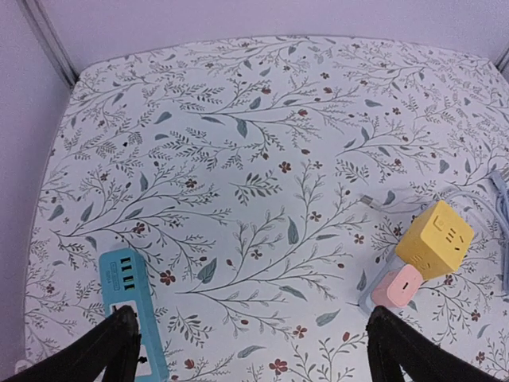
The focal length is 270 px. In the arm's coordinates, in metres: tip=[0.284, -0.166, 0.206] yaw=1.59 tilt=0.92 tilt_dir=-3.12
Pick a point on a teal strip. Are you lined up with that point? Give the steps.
Teal strip: at (122, 269)
Where the gripper would land, going straight down: (252, 321)
Gap right in the picture ≈ -0.148 m
Gap up in the picture ≈ 0.048 m
Picture right, in the arm's axes = (cos(yaw), sin(yaw)) = (cos(1.59), sin(1.59)) = (-0.019, 1.000)
Picture up, in the arm's axes = (-sin(yaw), cos(yaw)) = (-1.000, -0.019)
Move = gap right · picture right + gap up · picture up = -0.148 · (-0.019, 1.000) + 0.048 · (-1.000, -0.019) = (-0.045, -0.149) m
Target = tip + move = (0.284, -0.166) + (-0.045, -0.149) = (0.239, -0.315) m
Length of the move = √((-0.045)² + (-0.149)²) = 0.156 m
Lined up (within 0.02 m)? 0.156 ≥ 0.02, so no
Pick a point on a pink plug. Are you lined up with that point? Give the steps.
Pink plug: at (396, 286)
Where the gripper would land, going straight down: (252, 321)
Gap right in the picture ≈ 0.137 m
Gap up in the picture ≈ 0.023 m
Picture right, in the arm's axes = (cos(yaw), sin(yaw)) = (cos(1.59), sin(1.59)) = (-0.019, 1.000)
Picture up, in the arm's axes = (-sin(yaw), cos(yaw)) = (-1.000, -0.019)
Move = gap right · picture right + gap up · picture up = 0.137 · (-0.019, 1.000) + 0.023 · (-1.000, -0.019) = (-0.026, 0.137) m
Target = tip + move = (0.284, -0.166) + (-0.026, 0.137) = (0.258, -0.029) m
Length of the move = √((-0.026)² + 0.137²) = 0.139 m
Lined up (within 0.02 m)? 0.139 ≥ 0.02, so no
